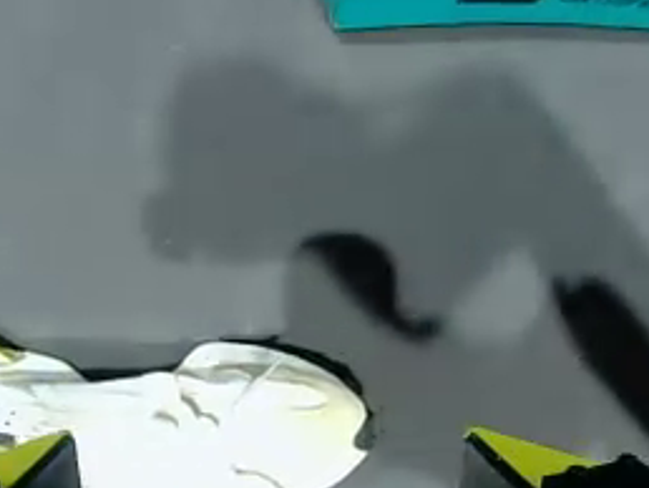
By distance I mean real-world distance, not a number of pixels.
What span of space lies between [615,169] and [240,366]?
0.301 meters

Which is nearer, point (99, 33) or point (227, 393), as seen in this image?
point (227, 393)

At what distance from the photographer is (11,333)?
0.339 m

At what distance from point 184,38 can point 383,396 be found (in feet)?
0.916

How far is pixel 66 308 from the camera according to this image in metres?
0.340

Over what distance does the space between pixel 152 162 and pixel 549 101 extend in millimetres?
282

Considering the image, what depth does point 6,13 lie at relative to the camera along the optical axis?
333 millimetres

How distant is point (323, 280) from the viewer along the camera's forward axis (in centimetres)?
34.7

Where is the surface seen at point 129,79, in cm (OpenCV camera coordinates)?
(-13.3, -11.5, 33.9)

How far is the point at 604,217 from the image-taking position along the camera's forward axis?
355mm

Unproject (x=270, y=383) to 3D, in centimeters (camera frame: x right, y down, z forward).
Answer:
(-2.9, 7.7, 28.7)

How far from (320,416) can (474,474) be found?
19.1cm

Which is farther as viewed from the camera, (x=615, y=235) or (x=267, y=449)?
(x=615, y=235)

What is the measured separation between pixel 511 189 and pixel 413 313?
0.108 metres

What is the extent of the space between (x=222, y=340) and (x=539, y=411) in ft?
0.764

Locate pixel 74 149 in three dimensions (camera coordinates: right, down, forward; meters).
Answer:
(-0.172, -0.067, 0.338)

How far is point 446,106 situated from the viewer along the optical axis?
0.349 m

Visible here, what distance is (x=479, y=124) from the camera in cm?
35.0

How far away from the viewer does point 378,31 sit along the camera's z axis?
0.346 meters

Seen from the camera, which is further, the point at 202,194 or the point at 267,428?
the point at 202,194

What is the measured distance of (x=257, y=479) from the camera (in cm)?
27.3
